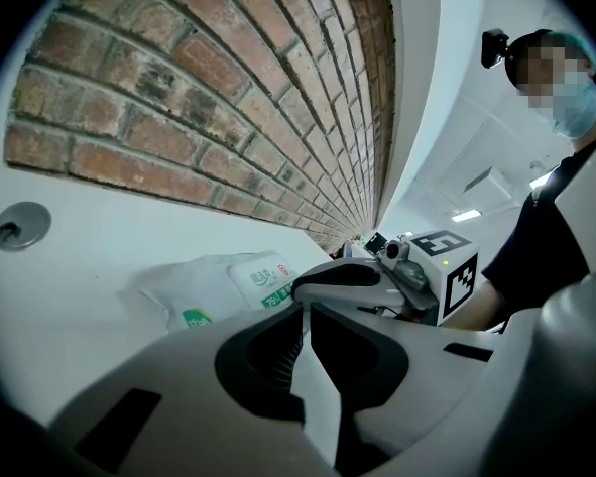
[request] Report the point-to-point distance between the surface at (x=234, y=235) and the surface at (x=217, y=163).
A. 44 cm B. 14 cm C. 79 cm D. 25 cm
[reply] B
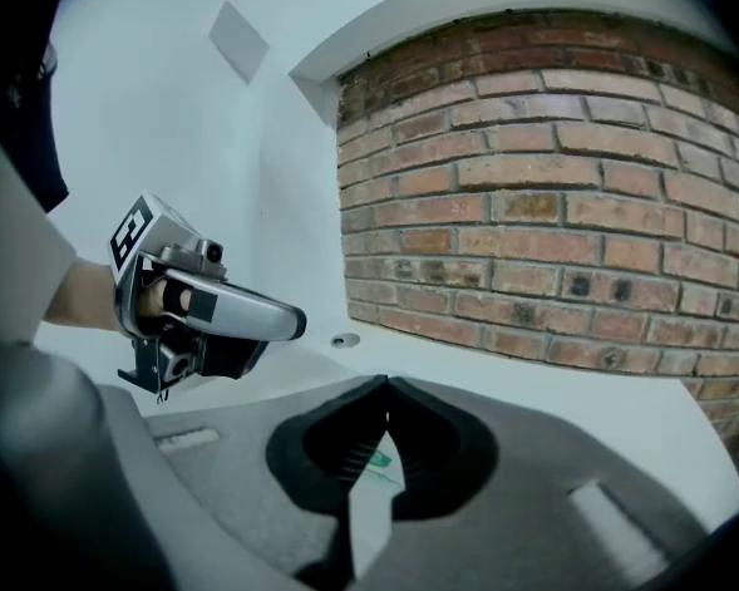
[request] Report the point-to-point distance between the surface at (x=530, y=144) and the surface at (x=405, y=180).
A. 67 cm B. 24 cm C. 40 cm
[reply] B
